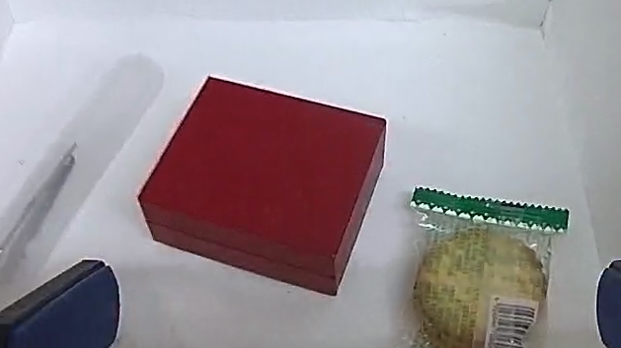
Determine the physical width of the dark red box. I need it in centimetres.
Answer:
8.5 centimeters.
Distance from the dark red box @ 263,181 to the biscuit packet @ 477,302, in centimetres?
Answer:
9.3 centimeters.
